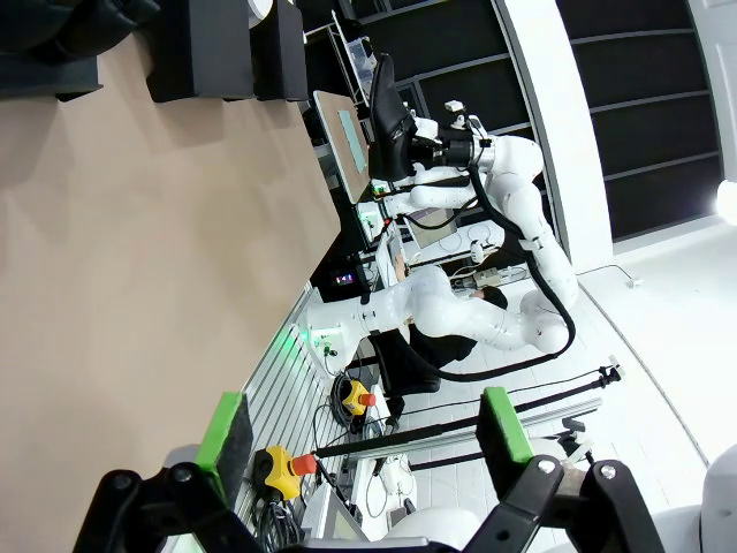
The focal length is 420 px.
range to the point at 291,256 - 78.9 centimeters
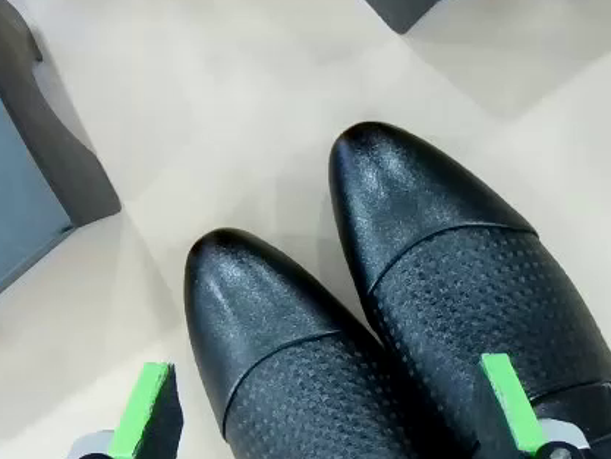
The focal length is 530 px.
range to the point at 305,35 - 27.0 centimeters
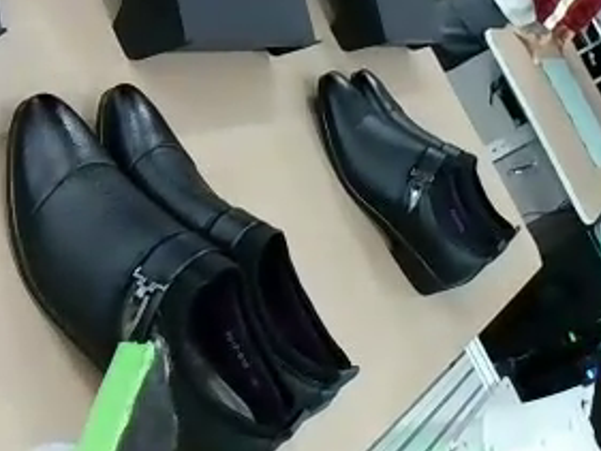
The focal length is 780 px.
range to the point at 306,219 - 73.3 centimeters
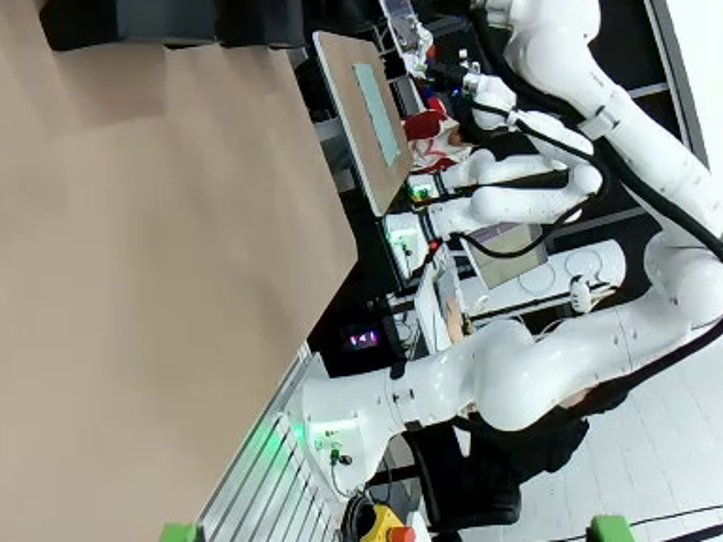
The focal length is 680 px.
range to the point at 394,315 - 216.8 centimeters
